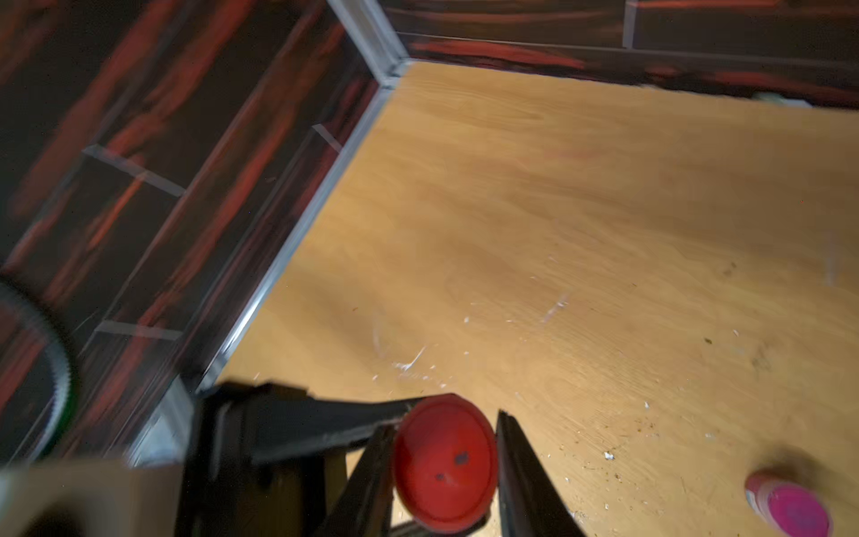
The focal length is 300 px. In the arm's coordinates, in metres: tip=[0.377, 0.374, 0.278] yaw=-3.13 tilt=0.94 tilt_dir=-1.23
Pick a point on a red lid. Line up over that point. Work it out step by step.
Red lid: pixel (442, 469)
Going straight down, the gripper lands at: (436, 437)
Gap right in the picture ≈ 0.006 m
Gap up in the picture ≈ -0.006 m
Picture right, in the arm's axes = (cos(yaw), sin(yaw)) = (cos(-3.13), sin(-3.13)) = (-1.000, -0.012)
Picture up, in the arm's axes = (-sin(yaw), cos(yaw)) = (0.012, -1.000)
Move = gap right * picture right + gap up * picture up = 0.006 * (-1.000, -0.012) + (-0.006) * (0.012, -1.000) = (-0.006, 0.006) m
New position = tip + move = (0.377, 0.374) + (-0.006, 0.006) = (0.371, 0.380) m
Length of the move = sqrt((-0.006)^2 + 0.006^2) = 0.008 m
Lined up before the move (within 0.02 m)? 0.008 < 0.02, so yes
